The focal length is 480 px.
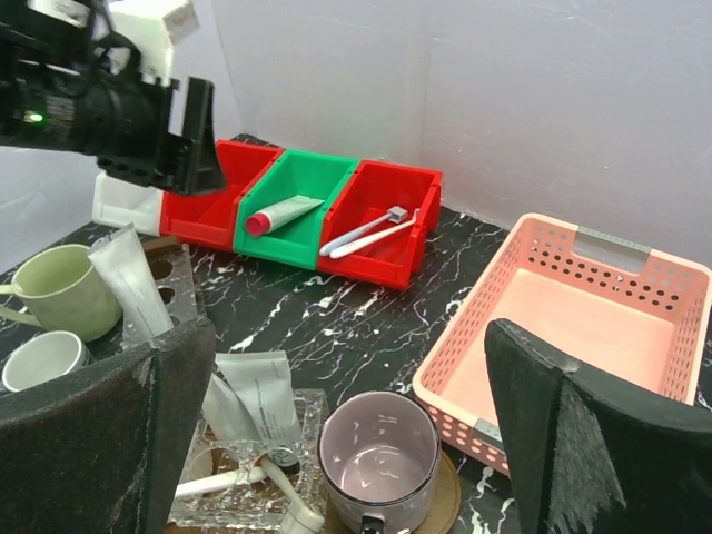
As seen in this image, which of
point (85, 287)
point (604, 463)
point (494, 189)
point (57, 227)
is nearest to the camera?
point (604, 463)

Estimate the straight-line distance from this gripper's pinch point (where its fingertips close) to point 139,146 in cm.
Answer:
31.8

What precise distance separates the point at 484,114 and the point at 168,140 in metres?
0.41

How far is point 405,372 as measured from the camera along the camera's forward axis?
20.58 inches

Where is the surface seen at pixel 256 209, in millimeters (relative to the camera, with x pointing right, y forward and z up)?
(-135, 661, 78)

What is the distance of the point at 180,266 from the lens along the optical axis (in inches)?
22.66

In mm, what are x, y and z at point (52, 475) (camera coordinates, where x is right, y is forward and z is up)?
(-47, 75, -32)

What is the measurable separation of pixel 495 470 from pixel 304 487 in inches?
7.49

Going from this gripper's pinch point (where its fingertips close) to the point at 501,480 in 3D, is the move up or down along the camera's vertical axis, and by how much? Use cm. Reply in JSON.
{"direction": "down", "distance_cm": 17.5}

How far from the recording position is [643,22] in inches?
18.49

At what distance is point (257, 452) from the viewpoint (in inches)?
14.11

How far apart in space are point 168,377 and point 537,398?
85 mm

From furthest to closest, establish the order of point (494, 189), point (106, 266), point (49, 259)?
point (494, 189) → point (49, 259) → point (106, 266)

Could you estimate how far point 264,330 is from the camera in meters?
0.58

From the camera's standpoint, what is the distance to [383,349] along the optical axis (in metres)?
0.55

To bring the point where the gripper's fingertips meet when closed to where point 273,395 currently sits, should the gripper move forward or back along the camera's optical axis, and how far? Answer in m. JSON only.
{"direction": "forward", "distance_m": 0.192}

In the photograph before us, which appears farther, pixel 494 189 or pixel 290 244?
pixel 494 189

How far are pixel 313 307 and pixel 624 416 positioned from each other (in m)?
0.54

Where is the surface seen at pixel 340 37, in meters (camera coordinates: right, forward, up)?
(-0.021, 0.697, 0.331)

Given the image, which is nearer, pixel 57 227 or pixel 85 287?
pixel 85 287

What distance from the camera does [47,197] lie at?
28.02 inches

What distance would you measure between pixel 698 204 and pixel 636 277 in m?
0.11

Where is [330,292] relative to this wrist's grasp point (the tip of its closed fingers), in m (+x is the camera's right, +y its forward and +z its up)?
(-0.029, 0.470, -0.013)

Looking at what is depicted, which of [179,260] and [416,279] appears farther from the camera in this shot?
[416,279]

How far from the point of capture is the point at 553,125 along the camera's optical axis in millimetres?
581

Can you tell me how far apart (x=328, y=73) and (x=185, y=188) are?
16.40 inches

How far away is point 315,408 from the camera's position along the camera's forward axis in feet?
1.24
